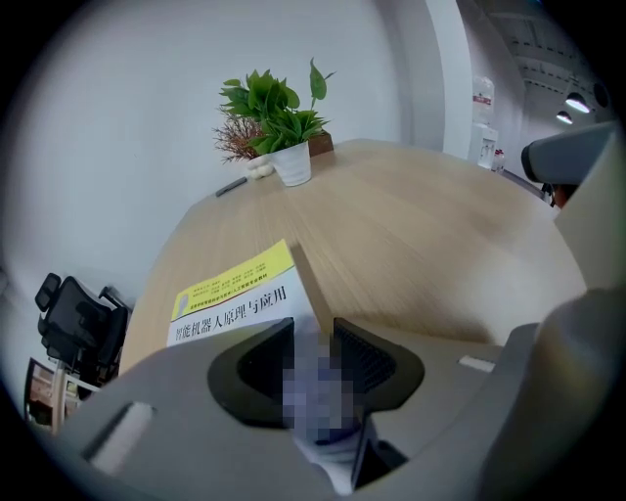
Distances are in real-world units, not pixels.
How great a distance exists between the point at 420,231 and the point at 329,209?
14.3 cm

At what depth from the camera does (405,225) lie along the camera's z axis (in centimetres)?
17.5

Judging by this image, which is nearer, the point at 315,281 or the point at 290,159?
the point at 315,281

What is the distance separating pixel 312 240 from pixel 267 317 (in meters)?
0.113

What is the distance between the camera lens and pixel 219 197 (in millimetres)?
533

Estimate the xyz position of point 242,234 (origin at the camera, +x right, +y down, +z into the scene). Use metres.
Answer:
(-0.130, -0.024, 0.262)

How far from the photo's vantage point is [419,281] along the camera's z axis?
12.1cm

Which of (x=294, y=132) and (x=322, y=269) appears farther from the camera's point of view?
(x=294, y=132)

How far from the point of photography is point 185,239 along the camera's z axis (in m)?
0.342

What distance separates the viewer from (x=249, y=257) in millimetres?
208

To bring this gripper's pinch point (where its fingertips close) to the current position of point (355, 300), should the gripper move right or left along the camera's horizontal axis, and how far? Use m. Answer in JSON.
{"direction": "right", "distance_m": 0.032}

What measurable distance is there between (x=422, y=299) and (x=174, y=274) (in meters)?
0.401

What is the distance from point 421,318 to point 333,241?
0.129 meters

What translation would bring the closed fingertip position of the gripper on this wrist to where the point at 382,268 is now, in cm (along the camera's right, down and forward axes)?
(6.6, -3.1, 3.3)

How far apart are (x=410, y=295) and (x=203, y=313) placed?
21.8cm

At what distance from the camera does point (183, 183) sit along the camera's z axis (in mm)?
548

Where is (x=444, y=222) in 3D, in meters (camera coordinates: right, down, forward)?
(0.182, -0.034, 0.160)

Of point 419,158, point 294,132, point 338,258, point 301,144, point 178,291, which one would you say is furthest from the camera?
point 419,158

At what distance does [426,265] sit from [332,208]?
0.166 metres

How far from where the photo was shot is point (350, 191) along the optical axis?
0.274 m

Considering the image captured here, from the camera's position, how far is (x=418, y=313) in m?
0.103

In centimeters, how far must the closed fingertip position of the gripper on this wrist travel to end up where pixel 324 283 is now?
4.3

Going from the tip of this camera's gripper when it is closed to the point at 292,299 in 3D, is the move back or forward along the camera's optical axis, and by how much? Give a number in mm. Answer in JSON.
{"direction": "forward", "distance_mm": 25}

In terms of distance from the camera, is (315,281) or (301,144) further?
(301,144)

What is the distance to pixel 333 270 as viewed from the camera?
6.20 inches

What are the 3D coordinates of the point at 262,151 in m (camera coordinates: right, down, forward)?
(-0.109, -0.216, 0.288)

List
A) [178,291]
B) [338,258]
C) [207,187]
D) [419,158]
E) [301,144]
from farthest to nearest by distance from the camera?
[207,187] > [419,158] > [301,144] > [178,291] > [338,258]
